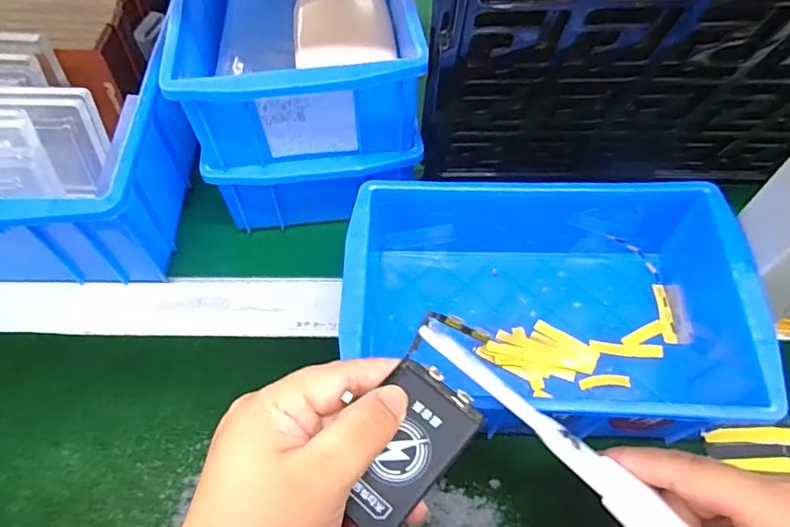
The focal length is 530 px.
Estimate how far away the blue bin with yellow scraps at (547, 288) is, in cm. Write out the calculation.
Opposite edges: (338, 314), (774, 319)
Physical span: about 23.9 cm
Span in pixels = sqrt((774 - 338)^2 + (319 - 314)^2) = 436 px
Distance = focal length * physical span / span in pixels = 530 * 23.9 / 436 = 29.1 cm
